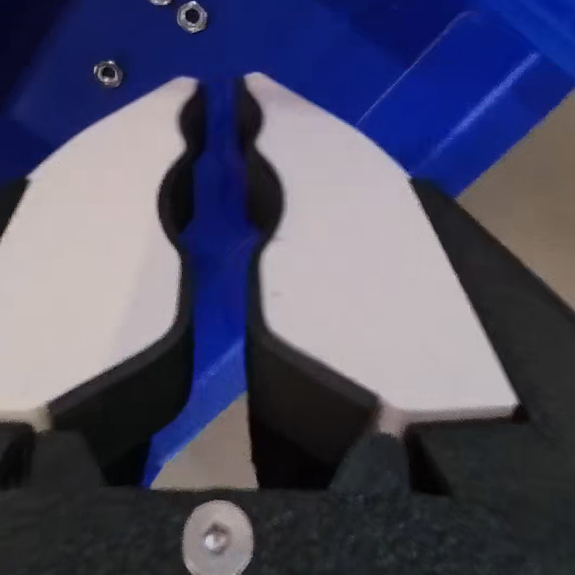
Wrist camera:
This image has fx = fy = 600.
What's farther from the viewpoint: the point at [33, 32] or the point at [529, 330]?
the point at [33, 32]

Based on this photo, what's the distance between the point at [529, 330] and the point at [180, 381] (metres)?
approximately 0.043 metres

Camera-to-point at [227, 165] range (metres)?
approximately 0.218 metres

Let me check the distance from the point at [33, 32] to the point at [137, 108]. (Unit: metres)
approximately 0.114 metres

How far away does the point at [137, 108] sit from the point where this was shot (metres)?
approximately 0.106 metres

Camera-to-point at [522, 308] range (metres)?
approximately 0.080 metres

